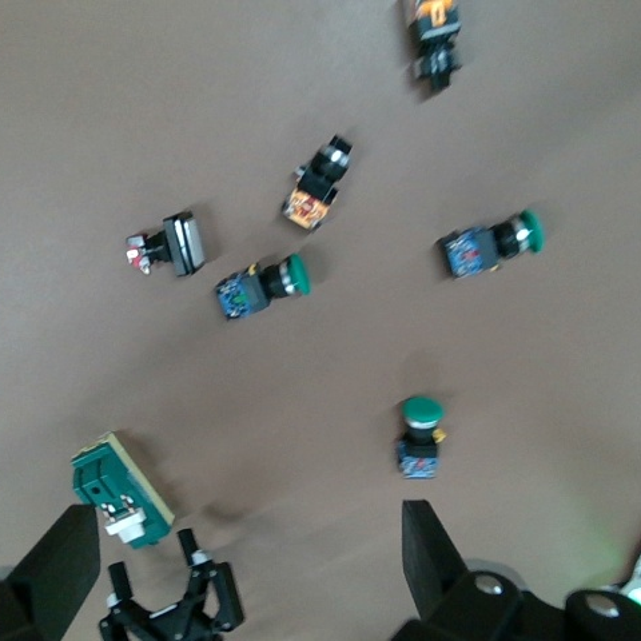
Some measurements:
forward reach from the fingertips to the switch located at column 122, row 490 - 13 inches.
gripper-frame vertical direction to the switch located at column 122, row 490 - Down.
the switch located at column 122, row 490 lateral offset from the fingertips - 6 inches to the left.
